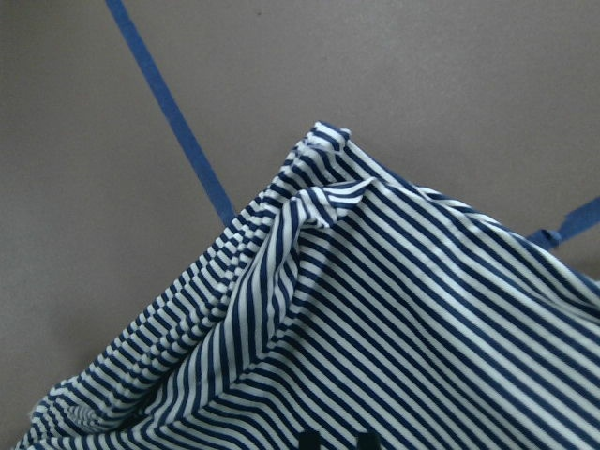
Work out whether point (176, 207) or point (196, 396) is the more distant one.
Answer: point (176, 207)
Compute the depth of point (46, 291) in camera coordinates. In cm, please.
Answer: around 24.8 centimeters
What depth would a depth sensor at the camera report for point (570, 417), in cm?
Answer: around 17.0 centimeters
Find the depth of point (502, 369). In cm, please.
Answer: around 17.9 centimeters
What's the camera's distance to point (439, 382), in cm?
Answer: around 19.0 centimeters
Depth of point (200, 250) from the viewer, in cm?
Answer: around 22.9 centimeters
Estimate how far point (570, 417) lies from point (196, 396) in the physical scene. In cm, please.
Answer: around 15.9 centimeters
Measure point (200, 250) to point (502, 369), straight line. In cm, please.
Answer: around 15.2 centimeters
